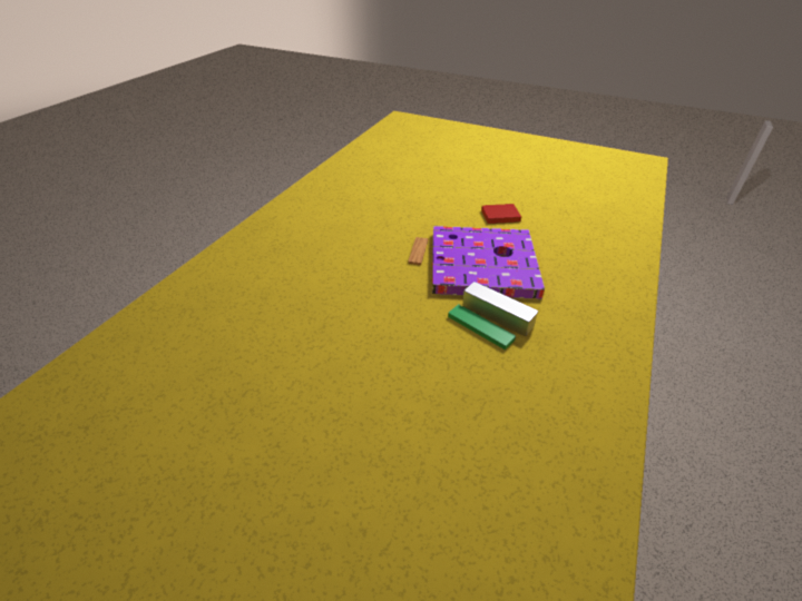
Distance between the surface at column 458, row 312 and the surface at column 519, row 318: 106 millimetres
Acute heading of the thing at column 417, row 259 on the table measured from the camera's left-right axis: 79°
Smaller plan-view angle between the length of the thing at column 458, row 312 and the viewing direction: 48°
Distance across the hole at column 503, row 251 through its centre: 40 millimetres
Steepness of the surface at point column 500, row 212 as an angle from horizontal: 1°
